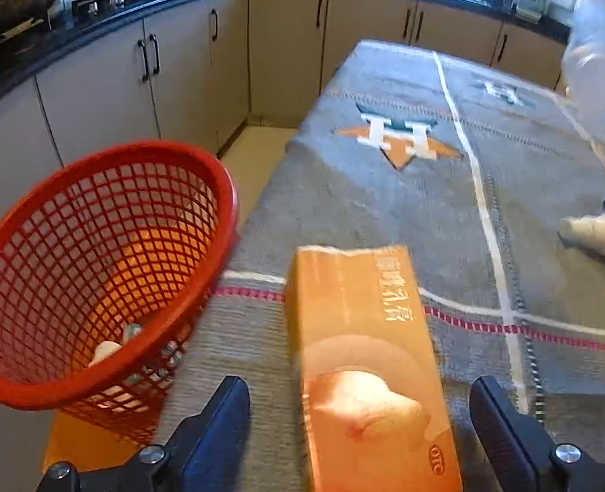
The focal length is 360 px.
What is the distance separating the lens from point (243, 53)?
145.4 centimetres

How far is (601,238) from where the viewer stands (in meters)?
0.175

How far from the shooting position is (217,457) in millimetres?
83

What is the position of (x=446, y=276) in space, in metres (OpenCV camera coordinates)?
(0.073, 0.015, 0.169)

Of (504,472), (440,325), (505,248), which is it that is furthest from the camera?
(505,248)

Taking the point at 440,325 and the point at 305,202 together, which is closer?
the point at 440,325

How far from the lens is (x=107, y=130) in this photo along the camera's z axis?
2.546ft

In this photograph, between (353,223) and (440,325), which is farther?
(353,223)

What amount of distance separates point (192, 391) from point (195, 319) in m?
0.036

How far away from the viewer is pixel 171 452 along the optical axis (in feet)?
0.240

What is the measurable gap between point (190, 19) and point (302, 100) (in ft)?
2.496

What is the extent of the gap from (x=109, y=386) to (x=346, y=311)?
0.337 ft

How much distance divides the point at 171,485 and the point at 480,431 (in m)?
0.093

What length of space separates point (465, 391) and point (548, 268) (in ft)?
0.360

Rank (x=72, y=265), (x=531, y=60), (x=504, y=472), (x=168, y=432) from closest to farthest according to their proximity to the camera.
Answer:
1. (x=504, y=472)
2. (x=168, y=432)
3. (x=72, y=265)
4. (x=531, y=60)

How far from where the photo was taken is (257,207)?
20.1 cm

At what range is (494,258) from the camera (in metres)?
0.180

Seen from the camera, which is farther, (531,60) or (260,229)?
(531,60)

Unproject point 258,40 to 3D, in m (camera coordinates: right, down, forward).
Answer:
(-0.234, -0.947, 1.440)

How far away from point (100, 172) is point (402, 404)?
0.905 ft

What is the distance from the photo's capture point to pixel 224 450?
0.089 m

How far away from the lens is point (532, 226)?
0.203 meters

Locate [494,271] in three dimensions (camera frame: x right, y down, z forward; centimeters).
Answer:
(10.4, 1.2, 17.3)
